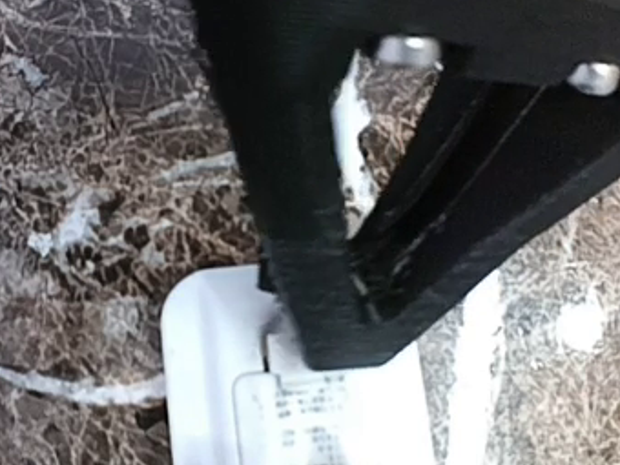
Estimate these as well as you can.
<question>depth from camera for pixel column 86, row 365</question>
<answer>about 0.127 metres</answer>
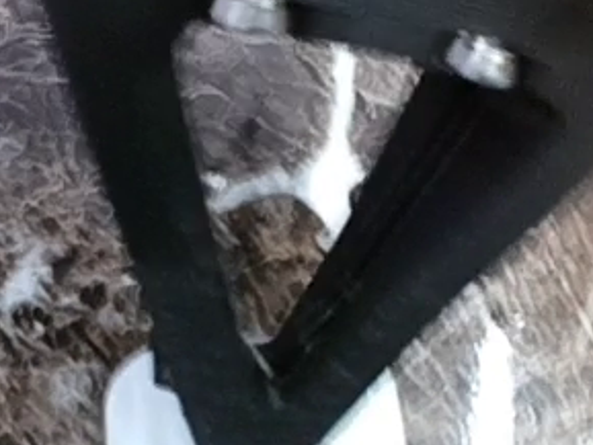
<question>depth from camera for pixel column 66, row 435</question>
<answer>about 0.120 metres</answer>
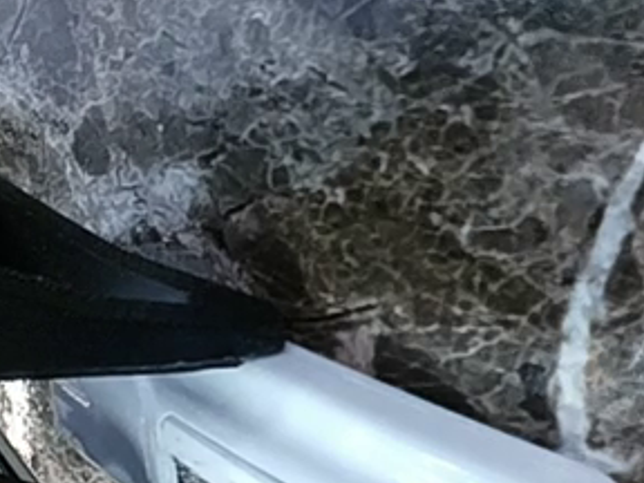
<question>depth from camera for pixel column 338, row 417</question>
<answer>about 0.109 metres</answer>
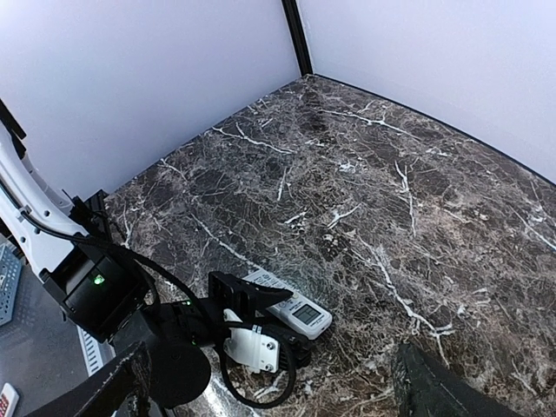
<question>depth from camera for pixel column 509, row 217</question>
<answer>about 0.370 metres</answer>
